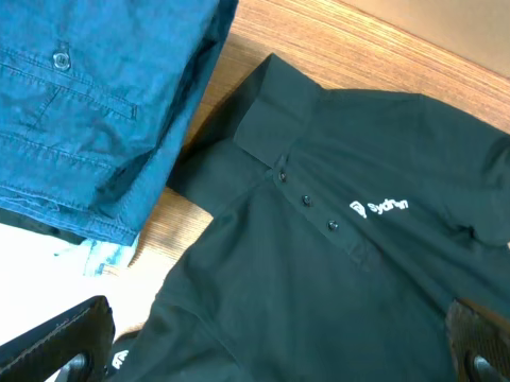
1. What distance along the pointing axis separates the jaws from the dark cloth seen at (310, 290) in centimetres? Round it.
The gripper's remaining advance to be level with the dark cloth seen at (310, 290) is 21 centimeters.
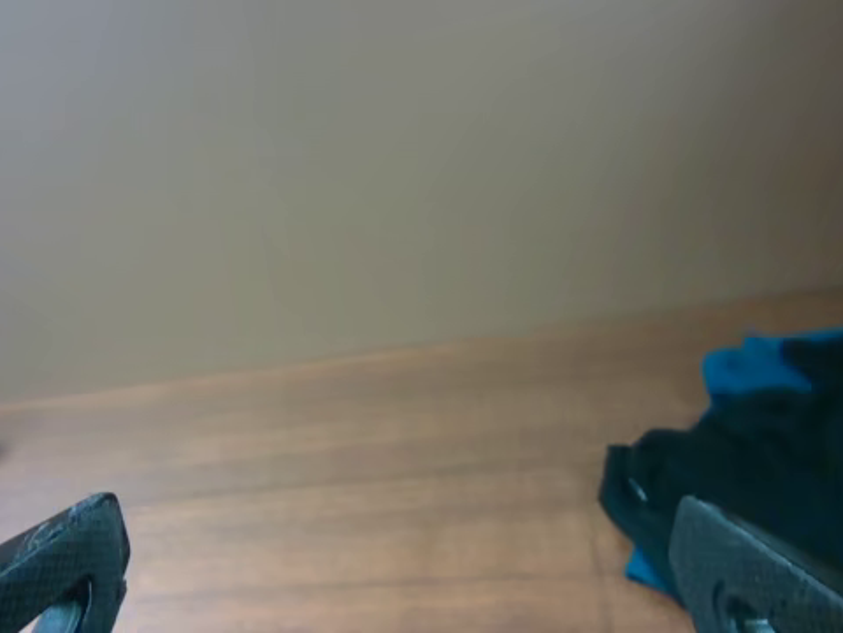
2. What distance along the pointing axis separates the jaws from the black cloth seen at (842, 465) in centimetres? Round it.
The gripper's remaining advance to be level with the black cloth seen at (842, 465) is 20 centimeters.
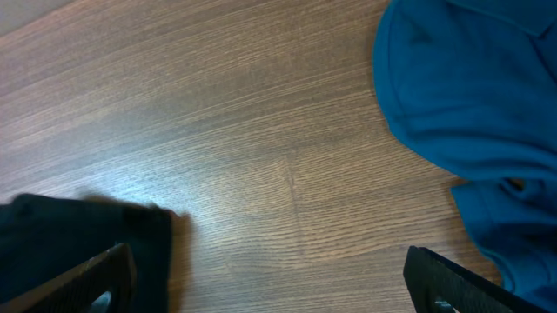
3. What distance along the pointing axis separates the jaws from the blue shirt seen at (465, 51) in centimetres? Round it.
The gripper's remaining advance to be level with the blue shirt is 17 centimeters.
